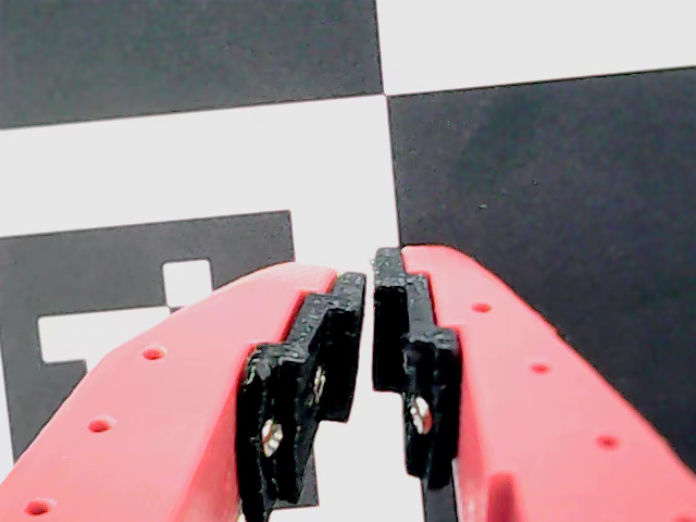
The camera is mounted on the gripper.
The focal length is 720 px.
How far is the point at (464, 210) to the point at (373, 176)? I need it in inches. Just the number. 0.6
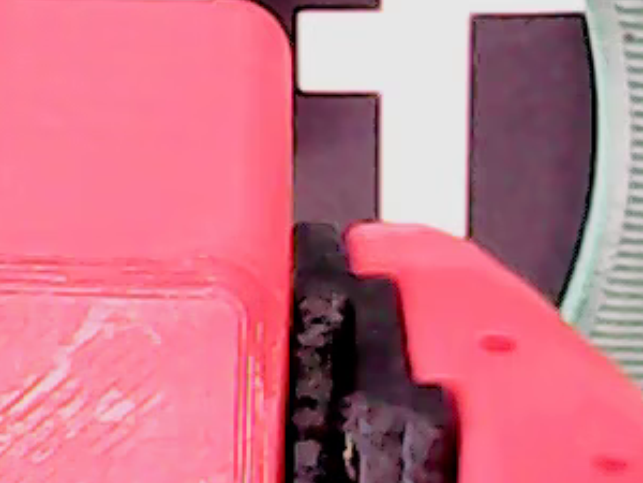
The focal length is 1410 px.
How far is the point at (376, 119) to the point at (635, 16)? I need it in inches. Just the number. 0.5
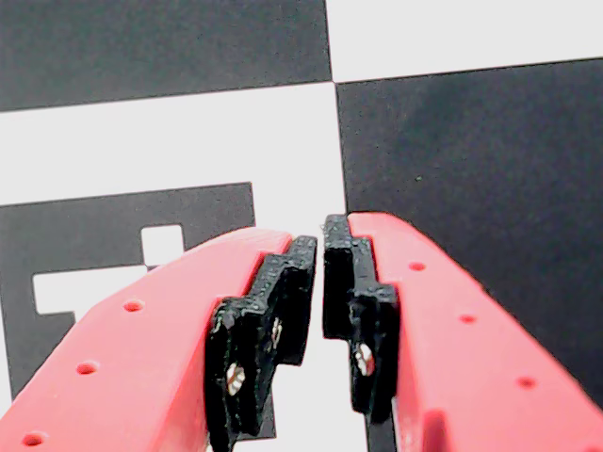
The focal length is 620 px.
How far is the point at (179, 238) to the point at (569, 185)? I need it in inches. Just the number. 2.9
